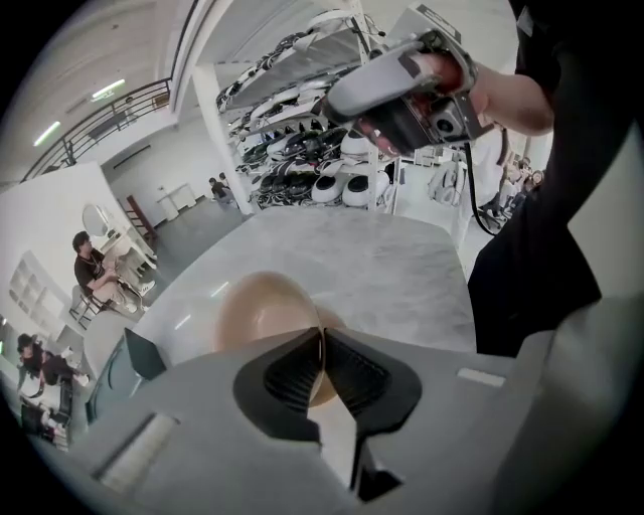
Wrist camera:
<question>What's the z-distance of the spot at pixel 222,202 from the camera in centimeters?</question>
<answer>Around 363.4 centimetres.</answer>
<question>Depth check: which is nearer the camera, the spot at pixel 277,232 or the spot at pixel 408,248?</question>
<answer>The spot at pixel 408,248.</answer>
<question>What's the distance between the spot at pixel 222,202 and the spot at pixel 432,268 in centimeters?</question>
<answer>Around 467.1 centimetres.</answer>
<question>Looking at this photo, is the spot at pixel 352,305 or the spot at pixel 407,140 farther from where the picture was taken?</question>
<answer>The spot at pixel 352,305.</answer>
